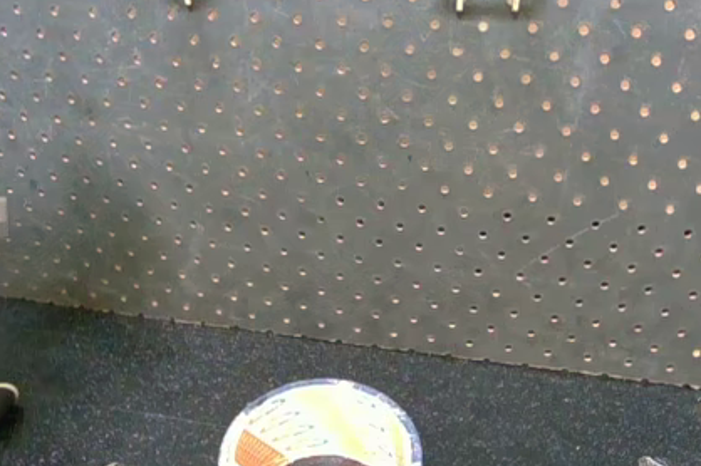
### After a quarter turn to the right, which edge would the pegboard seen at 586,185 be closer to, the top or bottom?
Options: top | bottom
bottom

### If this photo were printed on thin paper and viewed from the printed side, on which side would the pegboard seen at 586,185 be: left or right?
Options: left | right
right

